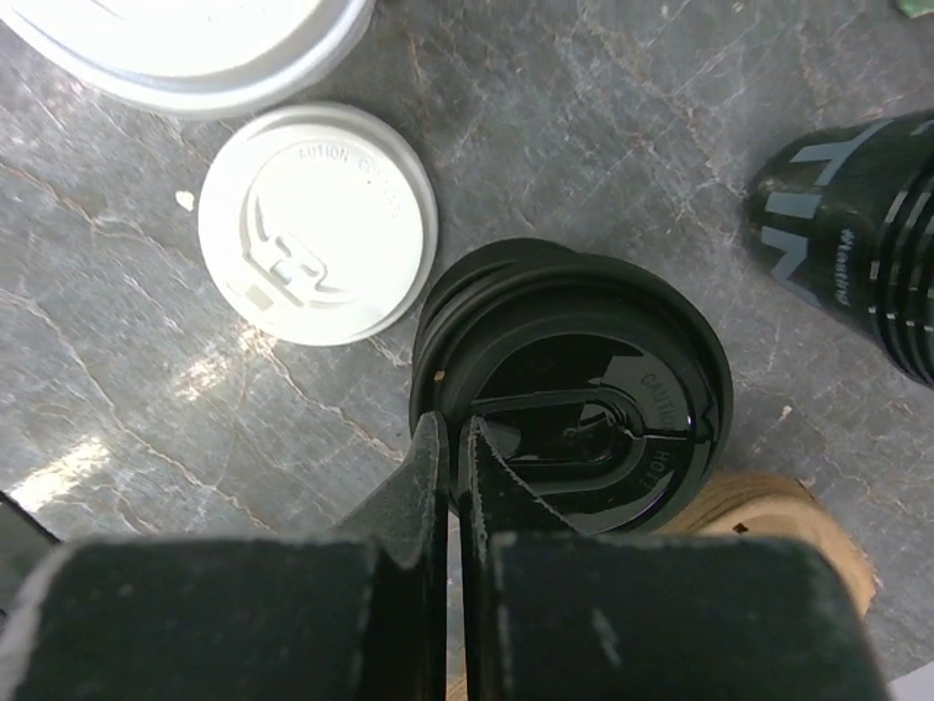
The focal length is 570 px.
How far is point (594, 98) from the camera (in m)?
0.221
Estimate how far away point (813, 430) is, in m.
0.288
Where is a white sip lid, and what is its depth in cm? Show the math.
Location: (318, 212)
Edges: (318, 104), (318, 345)
Span in the image = 345 - 104 = 241 px
Physical span ~ 8.6 cm
Distance = focal length * physical span / span in the image = 570 * 8.6 / 241 = 20.3 cm
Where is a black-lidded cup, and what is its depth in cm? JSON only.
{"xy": [841, 203], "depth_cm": 17.5}
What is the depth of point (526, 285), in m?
0.145
